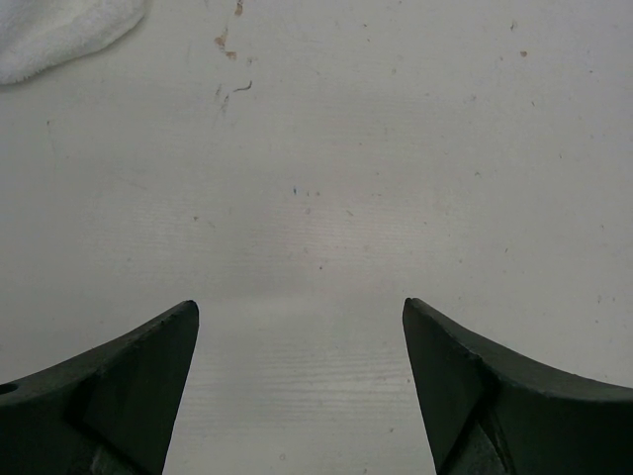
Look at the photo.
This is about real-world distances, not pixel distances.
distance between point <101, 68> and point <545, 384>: 33.4 centimeters.
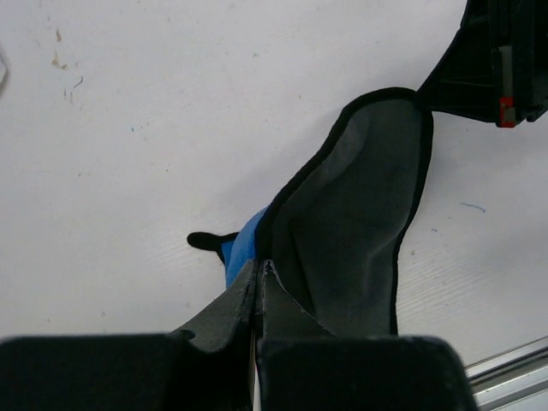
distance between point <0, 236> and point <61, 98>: 16.9 centimeters.
